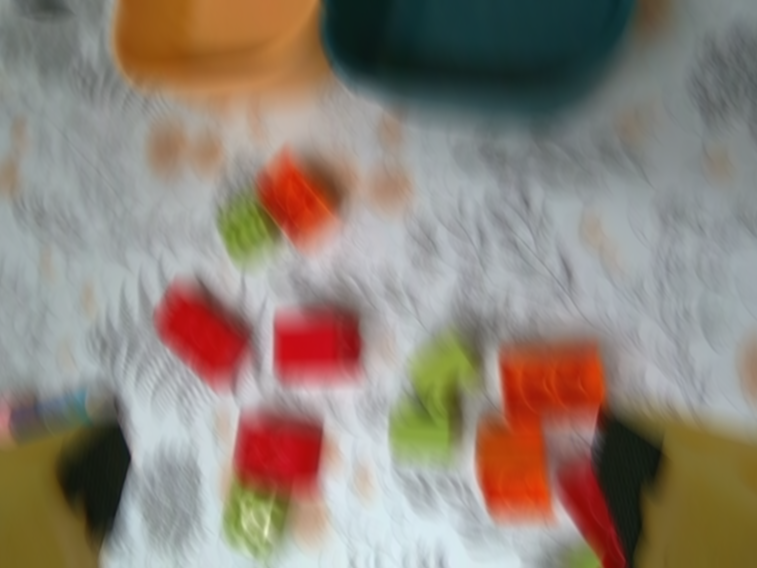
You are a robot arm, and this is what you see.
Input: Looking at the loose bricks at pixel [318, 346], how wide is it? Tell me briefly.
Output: I'd estimate 0.03 meters.
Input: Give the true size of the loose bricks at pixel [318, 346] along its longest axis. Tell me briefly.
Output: 0.05 meters.
